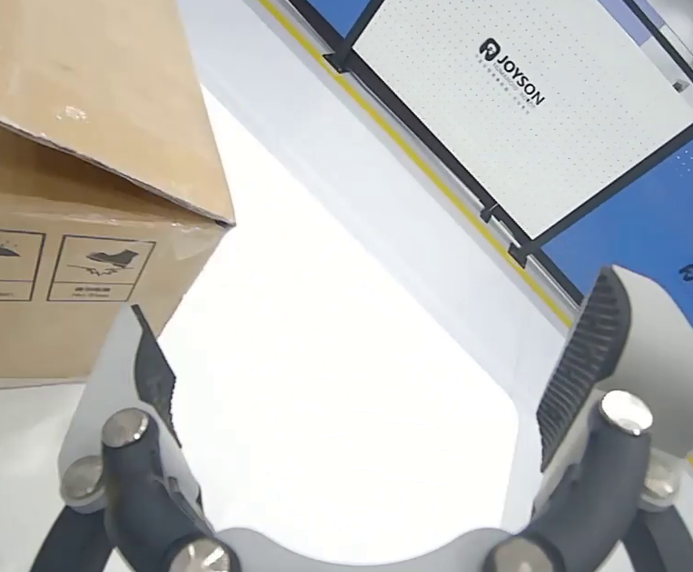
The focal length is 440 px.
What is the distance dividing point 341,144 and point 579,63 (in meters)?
1.194

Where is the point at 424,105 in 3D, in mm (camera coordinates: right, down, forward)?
(415, -968, 2366)

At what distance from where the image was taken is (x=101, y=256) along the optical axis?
0.198 metres

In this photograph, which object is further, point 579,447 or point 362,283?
point 362,283

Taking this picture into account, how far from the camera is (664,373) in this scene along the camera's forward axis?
0.261ft

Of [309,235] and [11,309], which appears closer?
[11,309]

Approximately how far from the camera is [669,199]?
76.70 inches

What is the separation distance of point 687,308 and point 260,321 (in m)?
2.521

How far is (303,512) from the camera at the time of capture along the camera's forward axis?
0.335 m

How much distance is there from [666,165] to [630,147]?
0.177m

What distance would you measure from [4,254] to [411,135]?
246.4 cm

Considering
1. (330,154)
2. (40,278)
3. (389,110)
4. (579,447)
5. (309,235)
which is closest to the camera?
(579,447)

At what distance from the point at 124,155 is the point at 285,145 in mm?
1606

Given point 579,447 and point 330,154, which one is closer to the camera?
point 579,447

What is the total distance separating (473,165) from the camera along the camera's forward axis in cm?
239.9

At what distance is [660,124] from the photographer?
184.8 cm

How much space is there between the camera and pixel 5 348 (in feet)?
0.771

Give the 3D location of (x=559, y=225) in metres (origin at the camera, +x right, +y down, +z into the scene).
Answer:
(1.142, -0.293, 2.294)

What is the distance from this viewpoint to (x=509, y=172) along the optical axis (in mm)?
2310

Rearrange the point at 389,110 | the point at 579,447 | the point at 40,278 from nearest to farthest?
the point at 579,447
the point at 40,278
the point at 389,110

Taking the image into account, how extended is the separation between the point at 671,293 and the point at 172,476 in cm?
266.9

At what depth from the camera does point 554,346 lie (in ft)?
6.888

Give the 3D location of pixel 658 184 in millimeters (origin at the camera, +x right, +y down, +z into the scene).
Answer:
(1487, -461, 1942)
